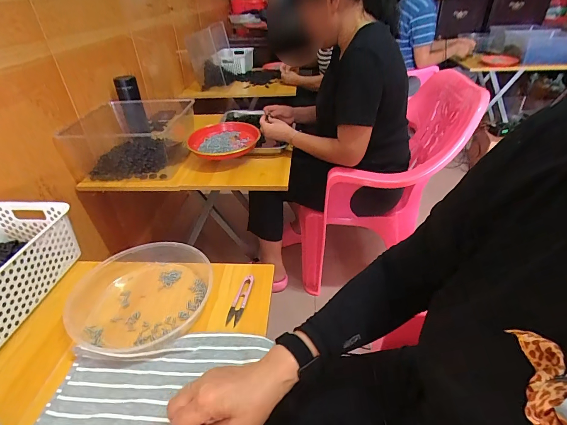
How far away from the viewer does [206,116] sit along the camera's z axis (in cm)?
132.9

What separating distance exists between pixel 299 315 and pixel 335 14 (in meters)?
0.947

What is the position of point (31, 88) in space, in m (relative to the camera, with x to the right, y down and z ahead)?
(-0.618, -0.304, 0.800)

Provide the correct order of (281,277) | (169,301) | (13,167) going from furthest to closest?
(281,277) → (13,167) → (169,301)

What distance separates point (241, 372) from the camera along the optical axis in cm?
36.9

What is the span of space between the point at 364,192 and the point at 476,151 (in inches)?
53.36

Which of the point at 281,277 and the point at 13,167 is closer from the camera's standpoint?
the point at 13,167

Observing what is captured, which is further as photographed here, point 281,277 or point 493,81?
point 493,81

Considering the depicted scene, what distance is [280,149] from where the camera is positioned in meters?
1.024

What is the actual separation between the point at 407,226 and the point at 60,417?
103.7 cm

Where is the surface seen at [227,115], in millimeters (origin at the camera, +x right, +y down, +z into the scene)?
(-226, -392, 1314)

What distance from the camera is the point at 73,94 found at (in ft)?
3.338

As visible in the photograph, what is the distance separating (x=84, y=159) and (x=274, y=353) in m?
0.864

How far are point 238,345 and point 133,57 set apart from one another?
1.182m

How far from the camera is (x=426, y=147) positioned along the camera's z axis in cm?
111.0

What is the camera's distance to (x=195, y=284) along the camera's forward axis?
23.20 inches

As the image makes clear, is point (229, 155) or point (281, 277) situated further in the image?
point (281, 277)

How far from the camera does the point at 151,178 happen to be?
948 millimetres

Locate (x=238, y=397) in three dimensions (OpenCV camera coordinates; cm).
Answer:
(-4.8, 19.5, 34.3)

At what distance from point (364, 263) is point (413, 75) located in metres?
1.304

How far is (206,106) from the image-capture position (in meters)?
1.849

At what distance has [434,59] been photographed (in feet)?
6.425

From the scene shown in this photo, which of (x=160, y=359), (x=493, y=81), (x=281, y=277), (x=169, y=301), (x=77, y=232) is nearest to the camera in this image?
(x=160, y=359)
